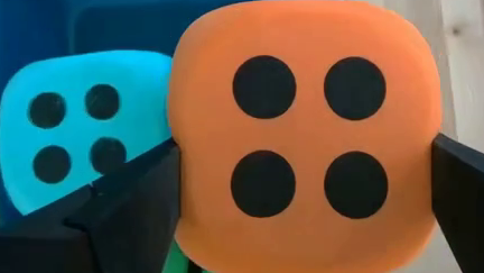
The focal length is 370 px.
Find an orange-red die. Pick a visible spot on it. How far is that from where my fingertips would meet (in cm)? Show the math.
Where the fingertips would meet: pixel (312, 155), depth ≈ 10.9 cm
Orange-red die: pixel (305, 99), depth ≈ 9.7 cm
Forward = object depth − fingertip depth = 9.7 − 10.9 = -1.2 cm
Right of the fingertips ≈ -0.3 cm
Down from the fingertips ≈ -1.7 cm
Straight-line distance = √(forward² + right² + down²) = √((-1.2)² + (-0.3)² + (-1.7)²) = 2.1 cm
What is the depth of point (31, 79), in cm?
17.0
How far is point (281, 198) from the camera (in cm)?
9.4
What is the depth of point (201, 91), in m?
0.097
